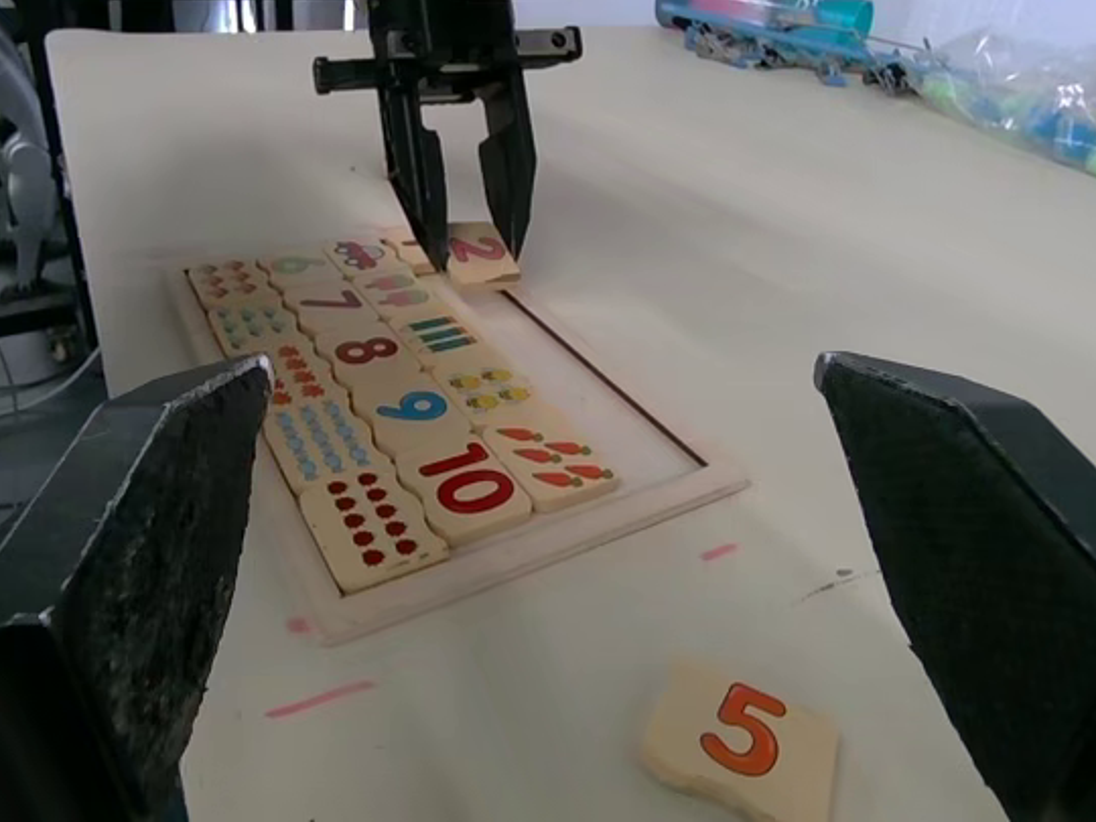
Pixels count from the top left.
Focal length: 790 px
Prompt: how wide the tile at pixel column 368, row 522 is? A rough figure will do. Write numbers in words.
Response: One inch.

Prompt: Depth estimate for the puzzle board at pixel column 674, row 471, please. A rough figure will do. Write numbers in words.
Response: Nine inches.

